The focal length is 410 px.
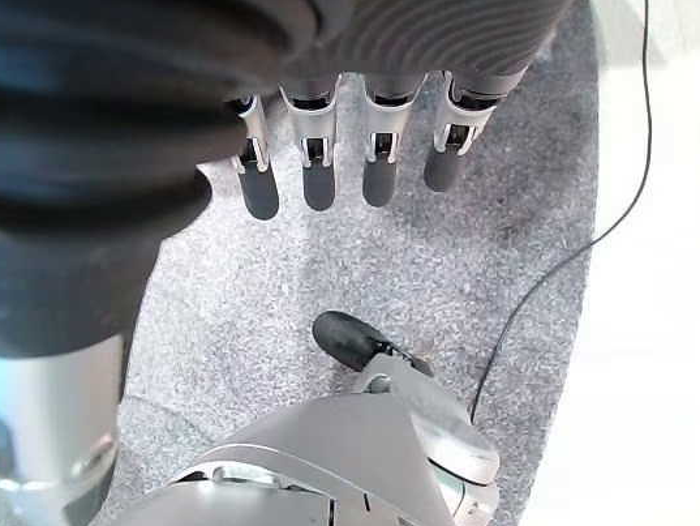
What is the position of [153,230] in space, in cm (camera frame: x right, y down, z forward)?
(-3.0, -0.5, 6.3)

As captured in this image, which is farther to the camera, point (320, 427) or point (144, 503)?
point (320, 427)

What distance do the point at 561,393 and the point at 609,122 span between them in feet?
1.505

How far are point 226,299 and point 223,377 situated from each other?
0.395 ft

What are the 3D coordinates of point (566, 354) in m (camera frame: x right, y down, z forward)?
(0.327, 0.139, 0.627)

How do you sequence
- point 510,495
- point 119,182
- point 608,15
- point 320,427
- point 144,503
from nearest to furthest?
point 119,182
point 144,503
point 320,427
point 510,495
point 608,15

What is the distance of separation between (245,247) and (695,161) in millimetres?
754

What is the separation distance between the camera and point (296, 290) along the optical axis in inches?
25.54

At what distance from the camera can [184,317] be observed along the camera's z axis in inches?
25.11

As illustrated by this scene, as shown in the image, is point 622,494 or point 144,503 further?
point 622,494

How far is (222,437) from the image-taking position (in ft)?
1.964

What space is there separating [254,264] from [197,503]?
1.826ft

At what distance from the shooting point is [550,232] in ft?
2.211

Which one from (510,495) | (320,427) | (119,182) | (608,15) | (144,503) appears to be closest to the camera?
(119,182)

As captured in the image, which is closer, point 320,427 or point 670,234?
point 320,427

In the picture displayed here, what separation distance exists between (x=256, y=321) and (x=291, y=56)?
590 millimetres

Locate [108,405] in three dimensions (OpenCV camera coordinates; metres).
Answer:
(-0.046, 0.027, 0.077)

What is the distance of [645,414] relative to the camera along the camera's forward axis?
60.8 cm

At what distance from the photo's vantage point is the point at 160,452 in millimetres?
592

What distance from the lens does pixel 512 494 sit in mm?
587

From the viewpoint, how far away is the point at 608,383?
2.026ft

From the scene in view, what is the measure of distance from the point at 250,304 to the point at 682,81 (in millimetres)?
829

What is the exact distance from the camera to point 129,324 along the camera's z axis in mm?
71
